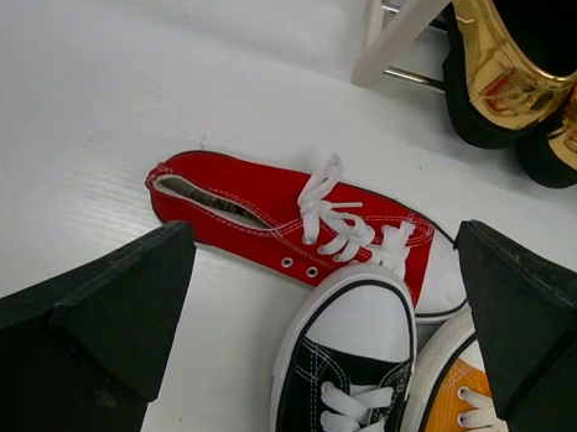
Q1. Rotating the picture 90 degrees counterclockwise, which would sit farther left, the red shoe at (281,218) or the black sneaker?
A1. the red shoe

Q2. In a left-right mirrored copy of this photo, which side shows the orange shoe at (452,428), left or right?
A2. left

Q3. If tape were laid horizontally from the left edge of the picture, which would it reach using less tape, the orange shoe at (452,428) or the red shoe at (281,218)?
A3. the red shoe

